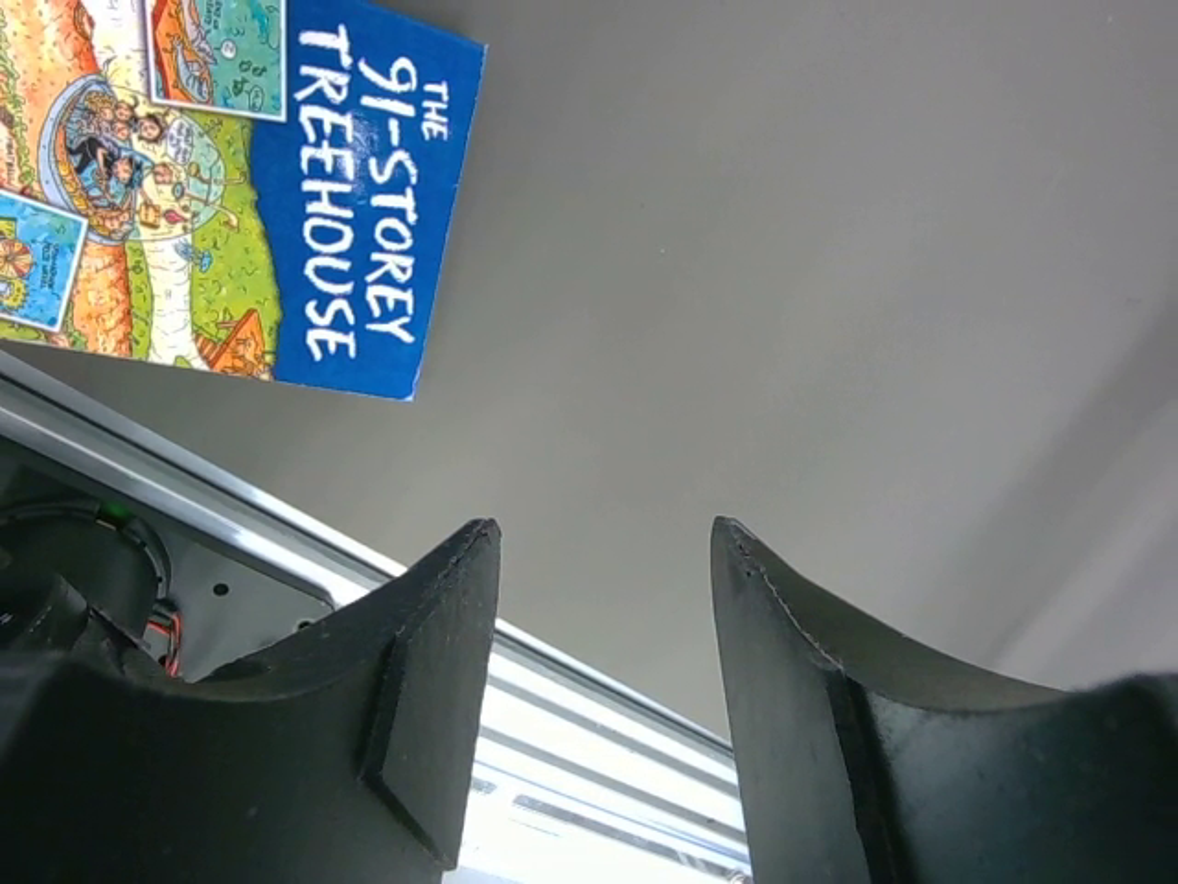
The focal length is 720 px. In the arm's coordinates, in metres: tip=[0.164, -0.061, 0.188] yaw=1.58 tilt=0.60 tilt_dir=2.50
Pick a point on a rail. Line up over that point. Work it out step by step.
Rail: pixel (553, 719)
Where the gripper would land: (444, 335)
Error right in the image ≈ 0.039 m
Error up in the image ≈ -0.228 m
Image right, in the arm's axes = (cos(yaw), sin(yaw)) = (cos(1.58), sin(1.58)) = (-0.009, 1.000)
Image up, in the arm's axes = (-sin(yaw), cos(yaw)) = (-1.000, -0.009)
Move = error right * image right + error up * image up = 0.039 * (-0.009, 1.000) + (-0.228) * (-1.000, -0.009) = (0.228, 0.041) m
New position = tip + move = (0.164, -0.061) + (0.228, 0.041) = (0.392, -0.020) m
Distance to move = sqrt(0.228^2 + 0.041^2) = 0.232 m
Lined up already (within 0.02 m)? 0.232 >= 0.02, so no
